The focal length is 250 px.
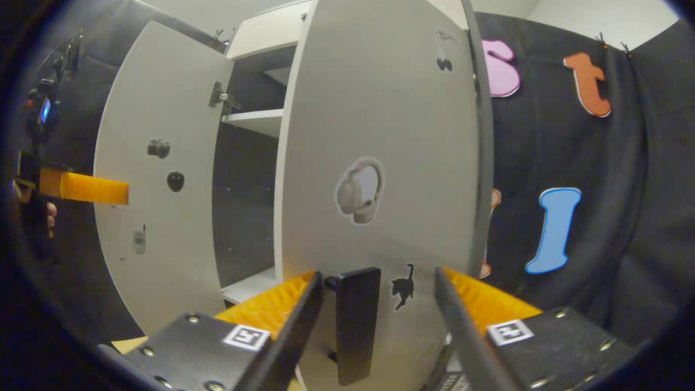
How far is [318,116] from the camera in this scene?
0.474 feet

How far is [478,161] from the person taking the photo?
27.2 cm

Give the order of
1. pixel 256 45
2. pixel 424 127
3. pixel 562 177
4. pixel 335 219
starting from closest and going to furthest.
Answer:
pixel 335 219 → pixel 424 127 → pixel 256 45 → pixel 562 177

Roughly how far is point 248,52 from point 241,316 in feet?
1.728

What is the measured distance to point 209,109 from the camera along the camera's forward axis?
0.394 m

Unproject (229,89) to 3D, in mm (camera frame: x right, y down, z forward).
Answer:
(-265, -249, 434)

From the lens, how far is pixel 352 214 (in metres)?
0.166

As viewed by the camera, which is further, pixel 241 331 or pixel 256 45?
pixel 256 45

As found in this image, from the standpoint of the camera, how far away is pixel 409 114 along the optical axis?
7.56 inches

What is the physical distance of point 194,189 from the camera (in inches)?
15.55

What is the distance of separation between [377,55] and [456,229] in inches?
8.60

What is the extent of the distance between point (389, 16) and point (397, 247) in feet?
0.799

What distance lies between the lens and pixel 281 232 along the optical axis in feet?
0.452

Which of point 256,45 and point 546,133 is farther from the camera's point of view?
point 546,133

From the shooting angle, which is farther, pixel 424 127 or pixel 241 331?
pixel 424 127

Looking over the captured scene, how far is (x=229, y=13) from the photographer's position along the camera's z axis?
87.2 centimetres

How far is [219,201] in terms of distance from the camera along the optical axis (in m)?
0.472

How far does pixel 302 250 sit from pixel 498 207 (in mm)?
582

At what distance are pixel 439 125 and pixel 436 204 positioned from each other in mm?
90

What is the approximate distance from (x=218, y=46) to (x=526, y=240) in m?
1.411

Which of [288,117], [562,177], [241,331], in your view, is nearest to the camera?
[241,331]

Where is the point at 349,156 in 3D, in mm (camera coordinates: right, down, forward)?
(1, -30, 160)

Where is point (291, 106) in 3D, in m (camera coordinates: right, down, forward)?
(-0.035, -0.060, 0.134)
